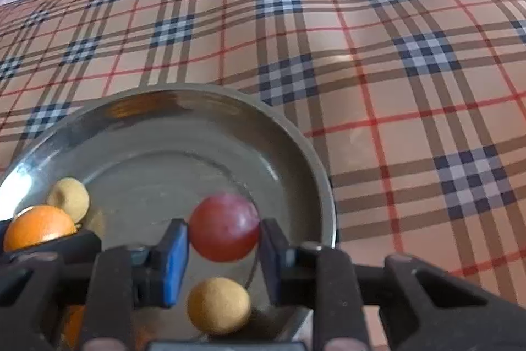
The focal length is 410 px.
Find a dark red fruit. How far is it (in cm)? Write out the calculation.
Position in the image: (223, 225)
Edge pixels: (224, 193), (224, 262)
Size in pixels = 262 - 193 = 69 px
Physical size ~ 2.4 cm
Depth = focal length * physical size / size in pixels = 410 * 2.4 / 69 = 14.3 cm
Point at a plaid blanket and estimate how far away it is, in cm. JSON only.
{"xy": [474, 145], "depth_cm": 20.7}
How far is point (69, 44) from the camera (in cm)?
40.3
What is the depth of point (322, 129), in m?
0.25
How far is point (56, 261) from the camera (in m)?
0.09
